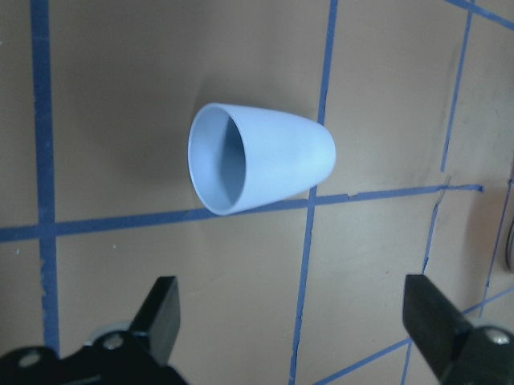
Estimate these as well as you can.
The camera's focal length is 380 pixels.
side offset from the gripper to the pale blue-white cup seen at 254,156:
left 2.1 cm
forward gripper travel left to the pale blue-white cup seen at 254,156:
11.3 cm
wrist image vertical delta from the tool axis to the pale blue-white cup seen at 254,156:
up 4.0 cm
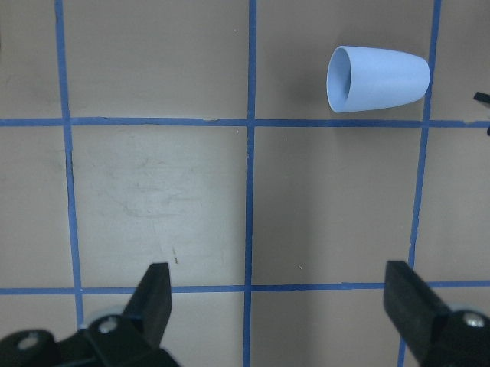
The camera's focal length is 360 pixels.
side offset from the gripper to the pale blue-white cup seen at 368,78:
right 11.4 cm
forward gripper travel left to the pale blue-white cup seen at 368,78:
27.2 cm
wrist image vertical delta from the tool axis to the pale blue-white cup seen at 368,78:
up 10.3 cm
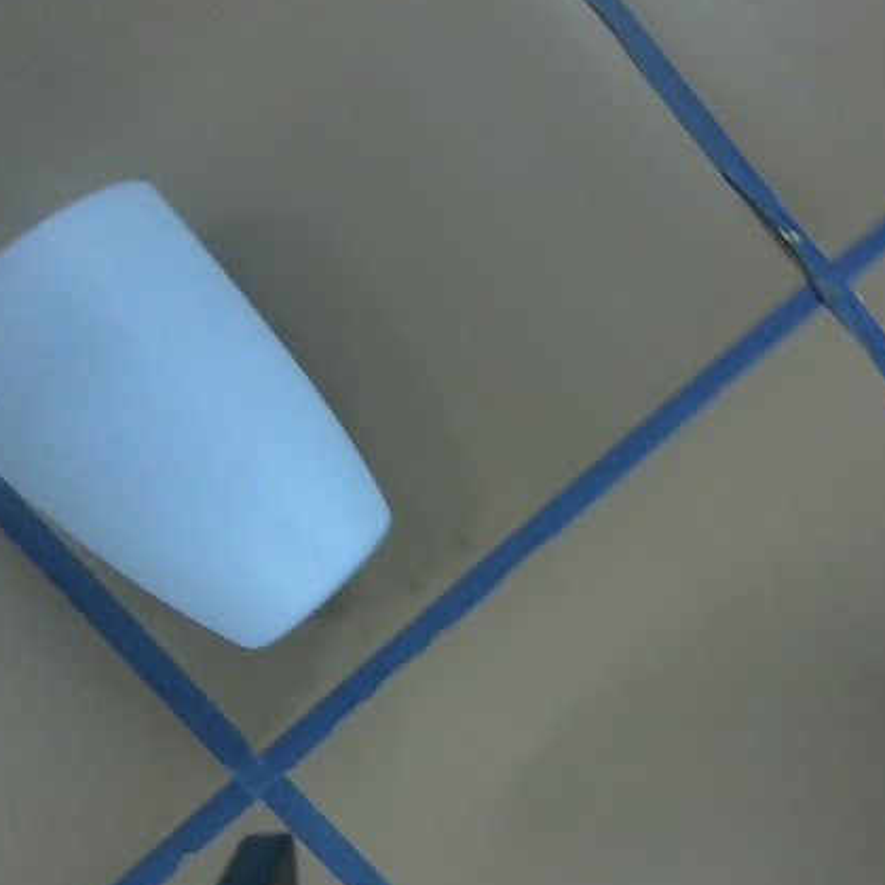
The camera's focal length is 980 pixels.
side offset from the gripper to the pale blue-white cup seen at 104,368:
left 10.8 cm
forward gripper travel left to the pale blue-white cup seen at 104,368:
7.5 cm
wrist image vertical delta from the tool axis to the pale blue-white cup seen at 104,368:
up 8.0 cm
